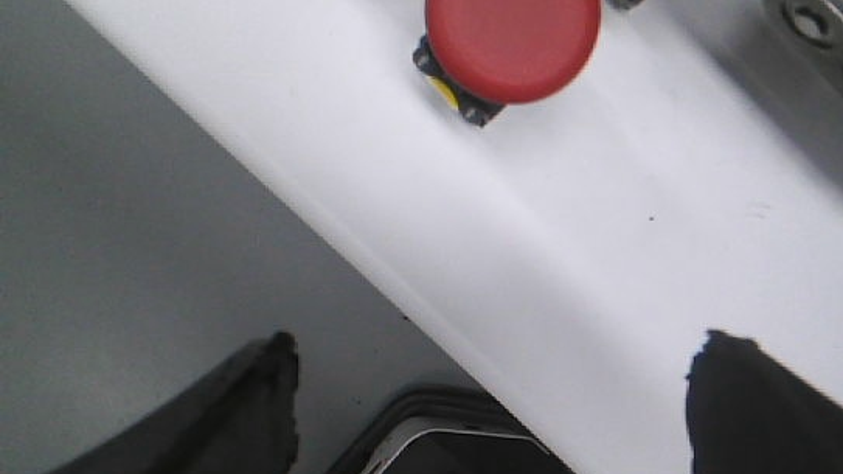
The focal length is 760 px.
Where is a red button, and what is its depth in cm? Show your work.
Pixel: (513, 6)
Endpoints: (426, 12), (600, 12)
Size in pixels = 600 − 426 = 174 px
Actual size ≈ 3.8 cm
Distance from the camera = focal length × actual size / size in pixels = 760 × 3.8 / 174 = 16.6 cm
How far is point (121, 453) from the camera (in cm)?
7.9
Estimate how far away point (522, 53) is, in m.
0.17
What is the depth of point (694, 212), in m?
0.25
